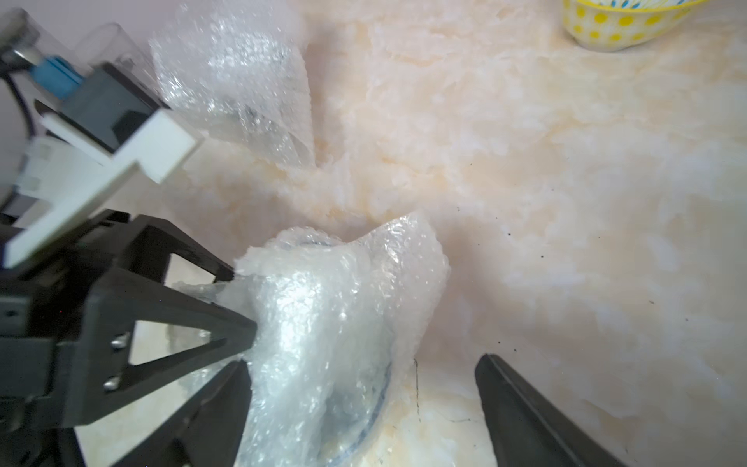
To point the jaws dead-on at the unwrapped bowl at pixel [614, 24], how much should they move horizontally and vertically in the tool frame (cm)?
19.9 centimetres to the right, 12.9 centimetres up
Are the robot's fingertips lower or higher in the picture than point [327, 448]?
higher
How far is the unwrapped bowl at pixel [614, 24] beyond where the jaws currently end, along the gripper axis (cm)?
19.4 centimetres
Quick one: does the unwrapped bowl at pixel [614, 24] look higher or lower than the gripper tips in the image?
higher
